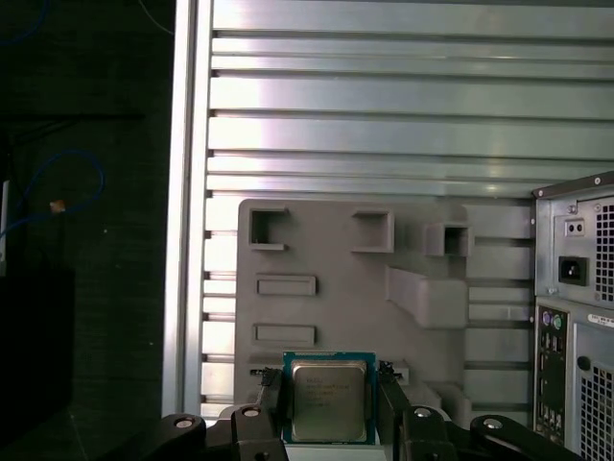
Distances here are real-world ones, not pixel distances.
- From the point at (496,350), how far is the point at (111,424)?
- The point at (111,424) lies at a distance from the point at (496,350) of about 1260 mm.
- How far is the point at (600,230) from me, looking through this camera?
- In camera coordinates, the point at (600,230) has a depth of 297 mm.
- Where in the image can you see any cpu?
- (328,400)
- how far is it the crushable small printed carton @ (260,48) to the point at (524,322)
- I don't see a crushable small printed carton.
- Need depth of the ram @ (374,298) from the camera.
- I can't see the ram here.
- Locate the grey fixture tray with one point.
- (335,250)
